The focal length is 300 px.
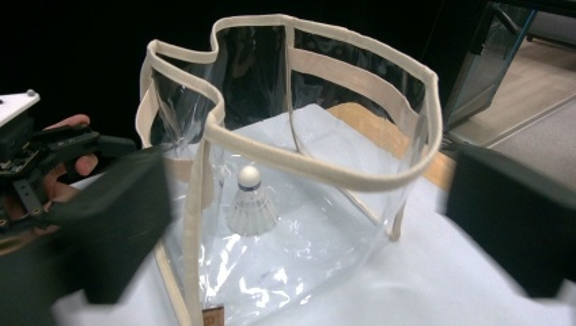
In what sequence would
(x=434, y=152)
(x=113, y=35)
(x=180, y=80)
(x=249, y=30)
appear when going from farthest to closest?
(x=113, y=35)
(x=249, y=30)
(x=180, y=80)
(x=434, y=152)

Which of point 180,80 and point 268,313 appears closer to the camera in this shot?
point 180,80

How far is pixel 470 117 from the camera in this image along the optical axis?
1836mm

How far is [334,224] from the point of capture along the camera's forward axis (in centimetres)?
36.5

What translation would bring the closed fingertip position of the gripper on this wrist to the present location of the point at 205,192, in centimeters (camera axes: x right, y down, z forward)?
(-5.9, 1.2, 6.9)

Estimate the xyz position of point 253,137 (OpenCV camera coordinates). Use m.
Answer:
(-0.059, -0.043, 0.510)

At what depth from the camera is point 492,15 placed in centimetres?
123.5

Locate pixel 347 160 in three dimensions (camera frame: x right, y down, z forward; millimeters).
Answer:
(90, -3, 446)

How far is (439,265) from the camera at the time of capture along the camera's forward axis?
0.324 m

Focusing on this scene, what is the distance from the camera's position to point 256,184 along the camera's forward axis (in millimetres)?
327

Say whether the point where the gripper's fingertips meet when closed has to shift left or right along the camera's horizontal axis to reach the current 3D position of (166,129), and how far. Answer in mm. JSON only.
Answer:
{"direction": "left", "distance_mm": 122}

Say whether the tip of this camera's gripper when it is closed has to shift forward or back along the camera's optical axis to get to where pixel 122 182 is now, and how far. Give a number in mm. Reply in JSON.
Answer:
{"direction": "back", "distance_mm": 42}

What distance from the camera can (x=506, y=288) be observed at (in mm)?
306

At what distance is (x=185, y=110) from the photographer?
0.818 feet

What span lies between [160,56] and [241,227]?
20.8cm

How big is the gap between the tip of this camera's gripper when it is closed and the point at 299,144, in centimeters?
35.8

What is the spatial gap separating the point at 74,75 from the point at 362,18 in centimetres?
96.2

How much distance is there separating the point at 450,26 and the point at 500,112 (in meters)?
1.164

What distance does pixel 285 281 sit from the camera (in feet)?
1.013

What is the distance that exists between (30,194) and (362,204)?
35.0 centimetres

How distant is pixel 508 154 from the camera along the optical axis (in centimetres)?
167.6

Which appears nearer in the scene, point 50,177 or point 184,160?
point 184,160

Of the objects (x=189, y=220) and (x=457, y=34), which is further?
(x=457, y=34)

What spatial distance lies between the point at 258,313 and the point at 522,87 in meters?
2.898

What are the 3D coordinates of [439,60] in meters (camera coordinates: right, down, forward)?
(0.688, -0.464, 1.330)

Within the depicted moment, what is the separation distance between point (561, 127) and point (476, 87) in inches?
32.01

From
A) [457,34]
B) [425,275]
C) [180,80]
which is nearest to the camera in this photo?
[180,80]
